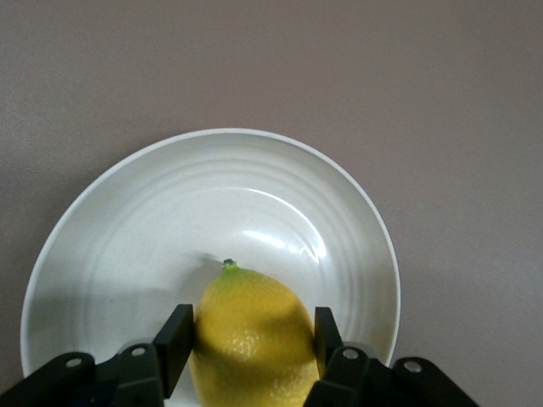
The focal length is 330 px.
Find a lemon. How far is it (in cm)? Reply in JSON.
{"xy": [254, 339], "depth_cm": 13.2}
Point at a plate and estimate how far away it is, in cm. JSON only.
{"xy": [169, 212], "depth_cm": 17.4}
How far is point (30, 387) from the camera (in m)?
0.093
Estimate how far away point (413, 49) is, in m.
0.236
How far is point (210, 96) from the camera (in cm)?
19.0
